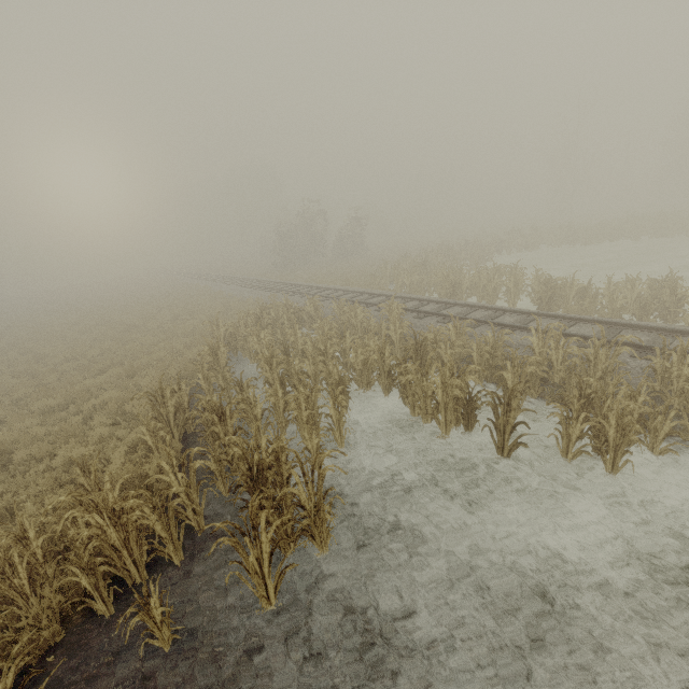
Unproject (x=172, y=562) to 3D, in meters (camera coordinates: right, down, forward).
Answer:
(-2.88, 3.65, 5.77)

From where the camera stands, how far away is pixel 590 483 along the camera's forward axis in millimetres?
6324

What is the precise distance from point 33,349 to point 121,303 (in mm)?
14312

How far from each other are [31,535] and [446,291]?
16789mm

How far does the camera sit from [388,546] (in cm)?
561

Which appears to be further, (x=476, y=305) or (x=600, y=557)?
(x=476, y=305)

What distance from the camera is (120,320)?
77.6 feet

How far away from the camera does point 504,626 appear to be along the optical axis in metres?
4.38

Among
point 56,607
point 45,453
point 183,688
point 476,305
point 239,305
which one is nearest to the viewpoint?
point 183,688

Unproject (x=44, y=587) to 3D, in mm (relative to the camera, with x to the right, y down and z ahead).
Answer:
(-4518, 3658, 5191)

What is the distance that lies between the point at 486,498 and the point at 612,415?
264 cm

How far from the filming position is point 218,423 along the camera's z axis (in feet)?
23.6

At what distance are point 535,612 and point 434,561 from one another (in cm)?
137

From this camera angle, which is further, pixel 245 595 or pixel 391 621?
pixel 245 595

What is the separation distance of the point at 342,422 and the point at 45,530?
5857 mm

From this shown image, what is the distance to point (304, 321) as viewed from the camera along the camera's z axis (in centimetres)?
1714

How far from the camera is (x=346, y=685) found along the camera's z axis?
13.1 ft

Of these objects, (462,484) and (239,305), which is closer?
(462,484)

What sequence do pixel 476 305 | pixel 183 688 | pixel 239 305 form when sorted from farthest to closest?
1. pixel 239 305
2. pixel 476 305
3. pixel 183 688

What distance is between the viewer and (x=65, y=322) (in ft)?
89.2

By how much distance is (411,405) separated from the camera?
8703mm

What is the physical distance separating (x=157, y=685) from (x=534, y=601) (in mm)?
4895
